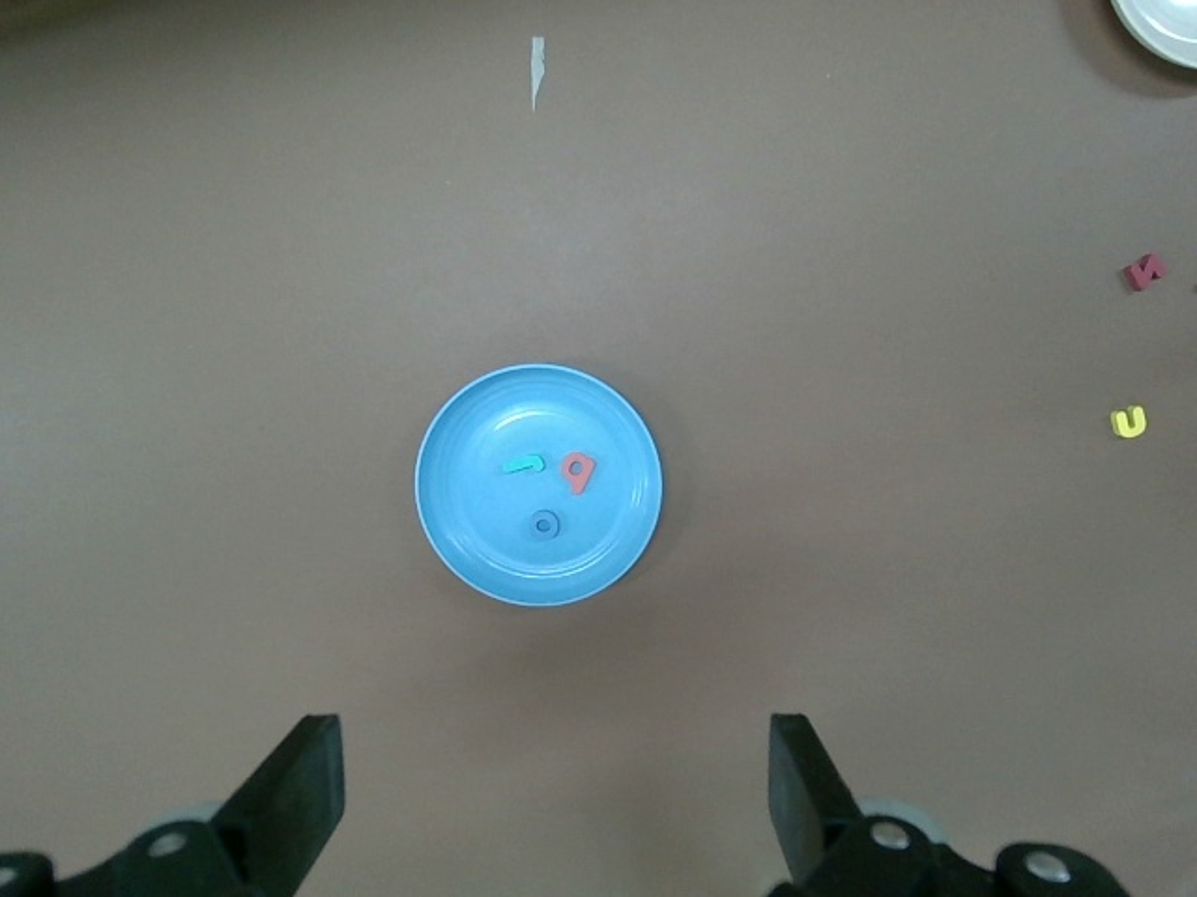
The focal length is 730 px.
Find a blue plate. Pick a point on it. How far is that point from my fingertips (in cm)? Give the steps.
Where the fingertips would meet: pixel (558, 730), depth ≈ 16.4 cm
Blue plate: pixel (537, 468), depth ≈ 59.5 cm
Ahead = object depth − fingertip depth = 59.5 − 16.4 = 43.1 cm
Right of the fingertips ≈ -4.4 cm
Down from the fingertips ≈ -5.3 cm
Total distance = √(ahead² + right² + down²) = √(43.1² + (-4.4)² + (-5.3)²) = 43.6 cm
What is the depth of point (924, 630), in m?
0.626
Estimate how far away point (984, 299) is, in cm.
59.0
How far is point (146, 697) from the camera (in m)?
0.624
